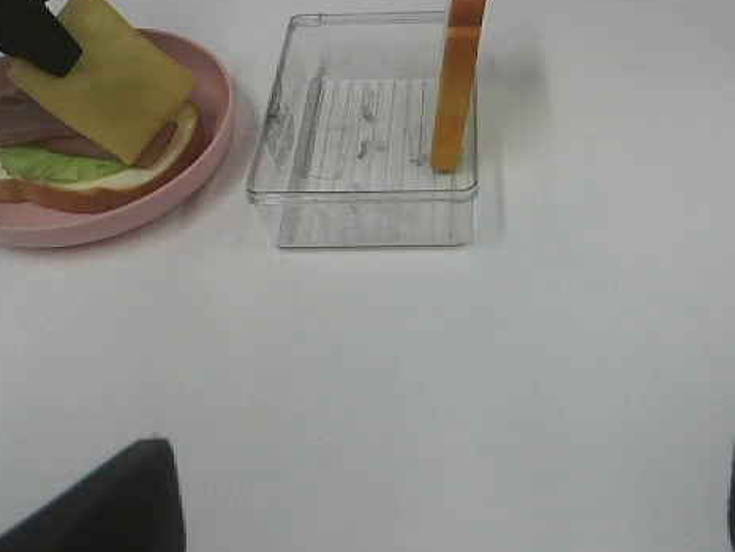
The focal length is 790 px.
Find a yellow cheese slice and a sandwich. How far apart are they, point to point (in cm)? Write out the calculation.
Yellow cheese slice: pixel (122, 90), depth: about 48.7 cm
Sandwich: pixel (94, 138), depth: about 48.6 cm
Difference in the image plane: about 3.4 cm
Depth difference = 48.7 - 48.6 = 0.1 cm
Straight-line distance = sqrt(difference in the image plane^2 + depth difference^2) = sqrt(3.4^2 + 0.1^2) = 3.4 cm
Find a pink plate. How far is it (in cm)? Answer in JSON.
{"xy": [18, 225], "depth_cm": 49.3}
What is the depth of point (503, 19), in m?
0.634
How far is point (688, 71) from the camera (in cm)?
58.1
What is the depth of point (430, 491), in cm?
37.4
